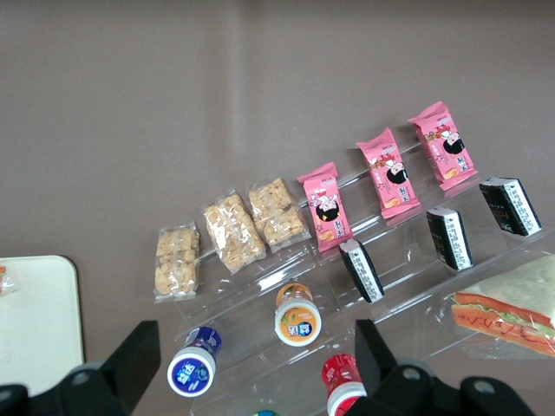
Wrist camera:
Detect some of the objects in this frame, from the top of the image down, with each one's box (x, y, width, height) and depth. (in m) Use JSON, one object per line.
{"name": "pink snack package", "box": [408, 101, 70, 90], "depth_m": 0.489}
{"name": "pink snack package", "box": [356, 128, 64, 91], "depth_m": 0.493}
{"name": "pink snack package", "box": [297, 162, 56, 90], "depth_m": 0.496}
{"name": "black small box", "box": [479, 178, 63, 59], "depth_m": 0.420}
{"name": "black small box", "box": [427, 207, 46, 63], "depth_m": 0.418}
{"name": "black small box", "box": [339, 238, 45, 65], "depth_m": 0.419}
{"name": "sandwich", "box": [452, 255, 103, 101], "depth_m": 0.338}
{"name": "white tray", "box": [0, 256, 83, 140], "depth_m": 0.567}
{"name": "white bottle orange lid", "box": [275, 298, 47, 49], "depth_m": 0.396}
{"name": "white bottle blue lid", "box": [167, 347, 49, 51], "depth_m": 0.397}

